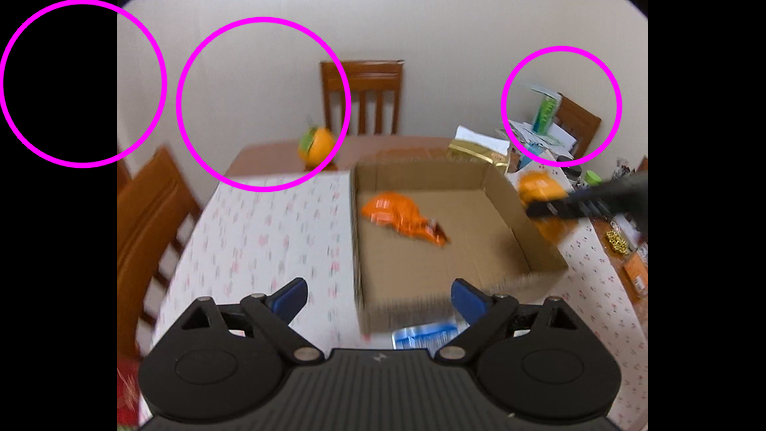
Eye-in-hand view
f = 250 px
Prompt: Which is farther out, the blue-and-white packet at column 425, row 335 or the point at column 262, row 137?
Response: The point at column 262, row 137.

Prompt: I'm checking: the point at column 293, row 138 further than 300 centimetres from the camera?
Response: Nope.

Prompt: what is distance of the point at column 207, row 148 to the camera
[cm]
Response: Approximately 115.2 centimetres.

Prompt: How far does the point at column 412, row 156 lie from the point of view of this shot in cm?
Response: Approximately 54.5 centimetres.

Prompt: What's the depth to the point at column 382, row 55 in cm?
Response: Approximately 97.1 centimetres.

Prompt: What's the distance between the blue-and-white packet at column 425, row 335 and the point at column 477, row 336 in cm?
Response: Approximately 20.1 centimetres.

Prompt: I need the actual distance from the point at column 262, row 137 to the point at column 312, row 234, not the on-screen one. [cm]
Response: Approximately 109.4 centimetres.

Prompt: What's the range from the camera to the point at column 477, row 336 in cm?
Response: Approximately 6.7 centimetres.

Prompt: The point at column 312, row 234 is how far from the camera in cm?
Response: Approximately 36.0 centimetres.

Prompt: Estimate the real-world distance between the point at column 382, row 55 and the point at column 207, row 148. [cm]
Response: Approximately 111.0 centimetres.

